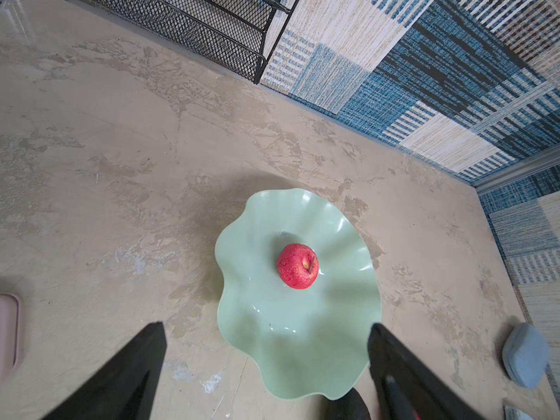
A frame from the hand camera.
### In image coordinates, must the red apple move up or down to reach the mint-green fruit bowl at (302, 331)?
Down

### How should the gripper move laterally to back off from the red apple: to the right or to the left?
Left

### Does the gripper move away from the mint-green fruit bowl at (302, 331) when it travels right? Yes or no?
No

